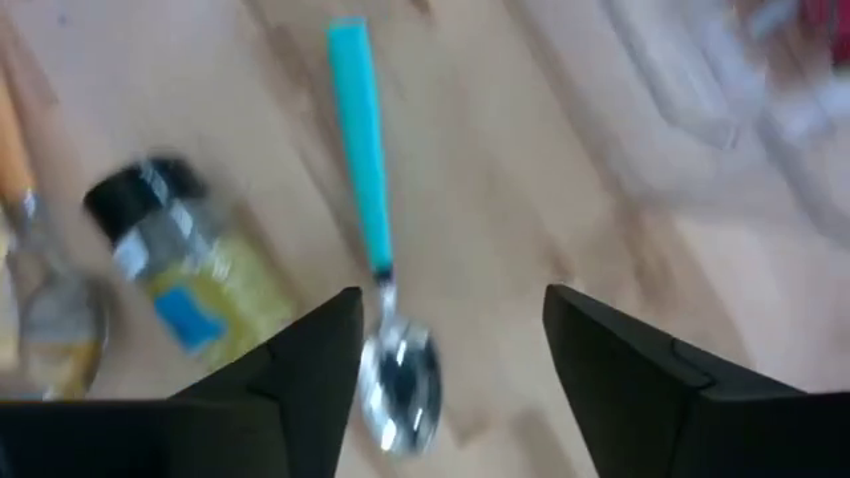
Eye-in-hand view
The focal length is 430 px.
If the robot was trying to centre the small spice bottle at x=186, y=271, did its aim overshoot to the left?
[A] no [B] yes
A
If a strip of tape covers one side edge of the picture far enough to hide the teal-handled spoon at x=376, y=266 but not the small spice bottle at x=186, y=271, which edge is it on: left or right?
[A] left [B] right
B
